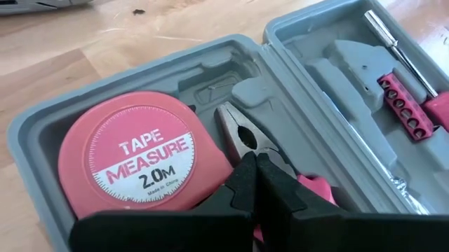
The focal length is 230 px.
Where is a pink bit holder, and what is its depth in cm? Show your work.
Position in the image: (406, 105)
Edges: (383, 75), (427, 138)
Span in pixels = sqrt((427 - 383)**2 + (138 - 75)**2) = 77 px
Actual span ~ 5.1 cm
Distance = focal length * actual span / span in pixels = 230 * 5.1 / 77 = 15.2 cm
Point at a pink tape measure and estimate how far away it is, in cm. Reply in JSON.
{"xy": [133, 157], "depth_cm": 8.5}
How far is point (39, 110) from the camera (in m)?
0.099
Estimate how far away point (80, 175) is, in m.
0.080
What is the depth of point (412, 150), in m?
0.153
